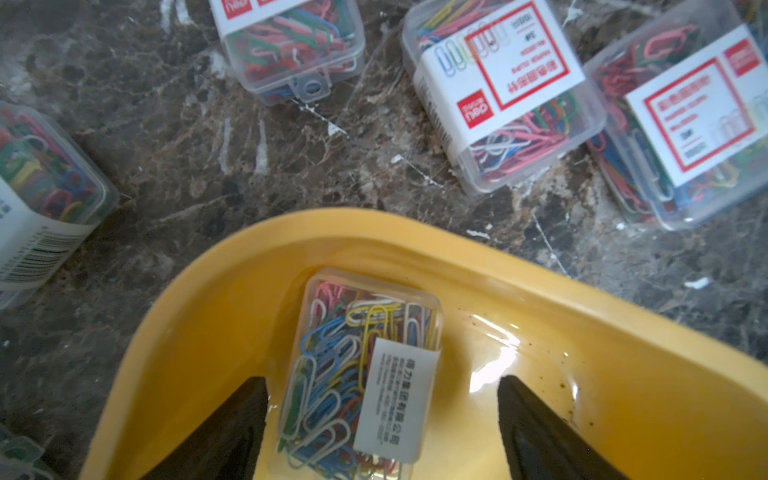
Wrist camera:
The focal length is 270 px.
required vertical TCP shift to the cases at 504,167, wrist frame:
7 cm up.
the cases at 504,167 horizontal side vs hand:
Right.
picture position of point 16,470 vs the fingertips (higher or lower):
Lower.
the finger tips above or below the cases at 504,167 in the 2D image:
Below.
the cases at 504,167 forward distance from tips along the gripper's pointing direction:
4 cm.
